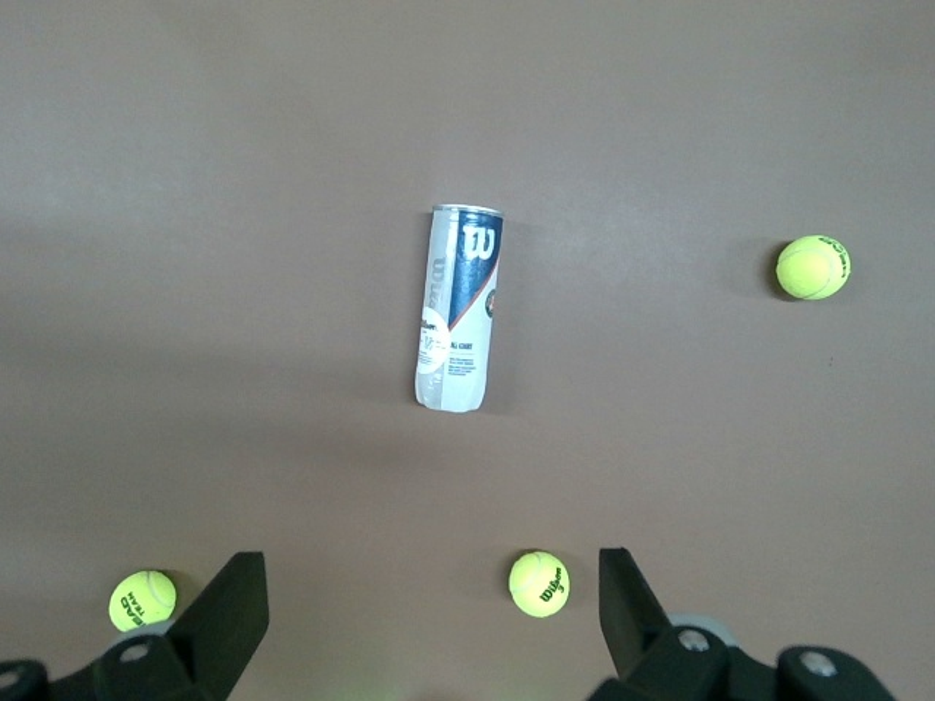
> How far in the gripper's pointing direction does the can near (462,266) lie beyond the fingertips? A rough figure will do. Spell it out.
Four hundred eleven millimetres.
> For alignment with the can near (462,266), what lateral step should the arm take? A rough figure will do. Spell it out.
Right by six millimetres.
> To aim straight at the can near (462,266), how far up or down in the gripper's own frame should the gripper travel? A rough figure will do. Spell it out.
Up by ninety-eight millimetres.
